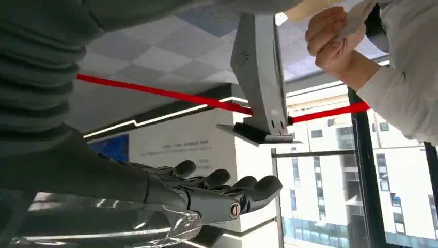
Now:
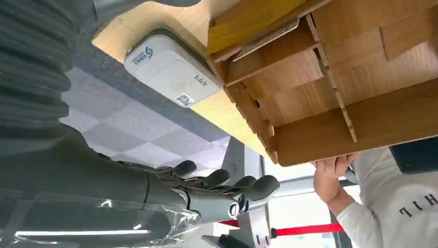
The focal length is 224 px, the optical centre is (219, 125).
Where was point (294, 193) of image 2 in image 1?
[313, 89]
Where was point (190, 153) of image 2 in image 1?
[199, 54]
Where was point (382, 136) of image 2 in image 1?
out of view
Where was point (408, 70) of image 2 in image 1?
out of view
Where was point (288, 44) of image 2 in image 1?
out of view
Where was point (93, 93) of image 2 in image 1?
out of view
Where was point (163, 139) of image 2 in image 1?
[168, 40]
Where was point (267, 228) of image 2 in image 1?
[282, 114]
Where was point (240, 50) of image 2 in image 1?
out of view
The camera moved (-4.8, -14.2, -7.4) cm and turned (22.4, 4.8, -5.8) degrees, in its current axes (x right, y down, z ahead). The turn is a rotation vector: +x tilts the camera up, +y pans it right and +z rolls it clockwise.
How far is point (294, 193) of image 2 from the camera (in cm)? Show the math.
Match in image 1: (313, 89)
Lens distortion: small
Without the rotation = (313, 89) rotated by (-22.4, -4.8, 5.8) degrees = (292, 186)
Parallax in y = 186 - 193 = -7 px, too small to triangulate
Estimated depth ~ 354.5 cm
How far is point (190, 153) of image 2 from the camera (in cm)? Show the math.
Match in image 1: (199, 54)
Lens distortion: small
Without the rotation = (199, 54) rotated by (-22.4, -4.8, 5.8) degrees = (184, 141)
Parallax in y = 141 - 153 = -12 px
Pixels from centre = 141 - 125 = 16 px
Depth = (focal length * move down - pixels from centre * move ahead) / parallax = (224 * (-14.2) - 16 * (-7.4)) / (-12) = (-3180.8 - (-118.4)) / (-12) = -3062.4 / (-12) = 255.2 cm
